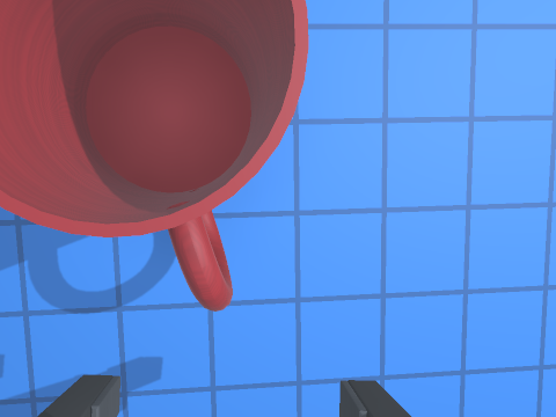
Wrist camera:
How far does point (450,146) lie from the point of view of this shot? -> Close to 0.217 metres.
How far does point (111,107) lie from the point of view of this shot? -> Close to 0.184 metres.
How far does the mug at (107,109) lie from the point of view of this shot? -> Close to 0.184 metres.
